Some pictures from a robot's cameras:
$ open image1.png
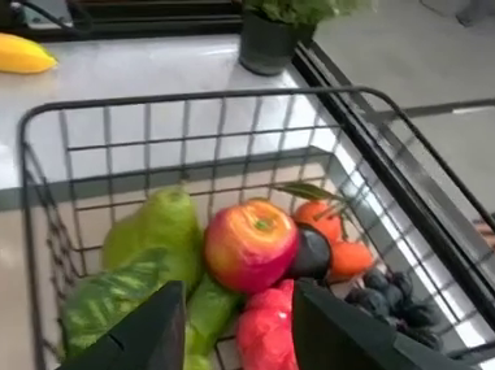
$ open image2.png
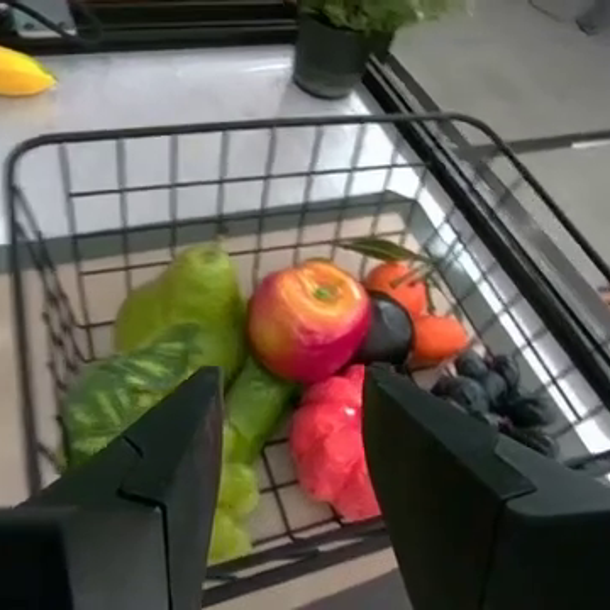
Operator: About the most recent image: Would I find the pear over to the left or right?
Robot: left
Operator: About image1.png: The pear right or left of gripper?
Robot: left
